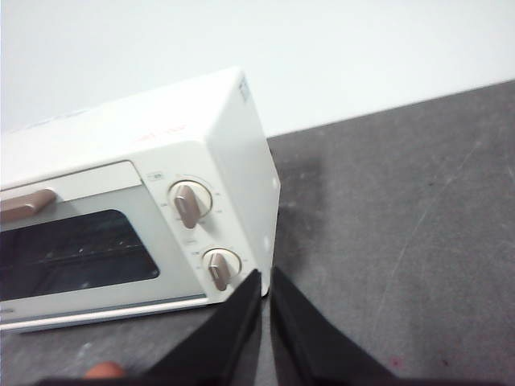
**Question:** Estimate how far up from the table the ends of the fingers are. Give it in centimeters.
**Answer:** 20.3 centimeters

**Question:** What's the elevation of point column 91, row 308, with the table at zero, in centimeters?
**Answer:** 3.7 centimeters

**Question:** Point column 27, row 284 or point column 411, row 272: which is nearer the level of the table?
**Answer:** point column 411, row 272

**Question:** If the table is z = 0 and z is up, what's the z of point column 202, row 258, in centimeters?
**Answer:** 8.6 centimeters

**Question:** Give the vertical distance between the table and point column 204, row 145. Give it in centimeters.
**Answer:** 19.4 centimeters

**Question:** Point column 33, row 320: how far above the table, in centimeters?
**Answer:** 3.0 centimeters

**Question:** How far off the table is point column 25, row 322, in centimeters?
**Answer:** 3.0 centimeters

